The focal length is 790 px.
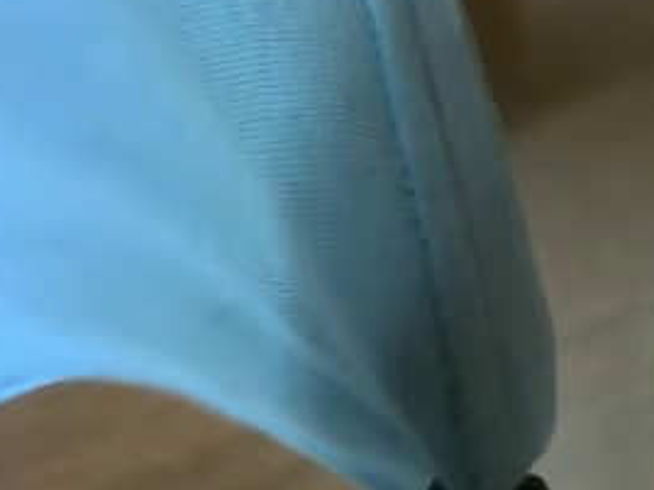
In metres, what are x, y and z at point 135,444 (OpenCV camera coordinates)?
(-0.073, 0.080, 0.338)

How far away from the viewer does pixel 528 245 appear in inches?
10.32

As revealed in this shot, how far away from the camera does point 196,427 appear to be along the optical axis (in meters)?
0.328

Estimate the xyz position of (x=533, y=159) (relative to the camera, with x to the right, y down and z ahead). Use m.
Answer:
(0.068, -0.028, 0.253)

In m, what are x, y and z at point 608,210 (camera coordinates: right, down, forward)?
(0.094, -0.011, 0.253)

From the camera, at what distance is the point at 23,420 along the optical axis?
0.347 m

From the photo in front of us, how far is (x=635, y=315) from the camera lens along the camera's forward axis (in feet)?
0.868

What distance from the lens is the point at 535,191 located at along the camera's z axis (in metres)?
0.257

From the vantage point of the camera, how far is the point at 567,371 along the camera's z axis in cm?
27.9

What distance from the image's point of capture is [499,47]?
0.244 metres

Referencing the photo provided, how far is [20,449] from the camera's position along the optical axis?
353mm

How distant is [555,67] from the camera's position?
9.50 inches
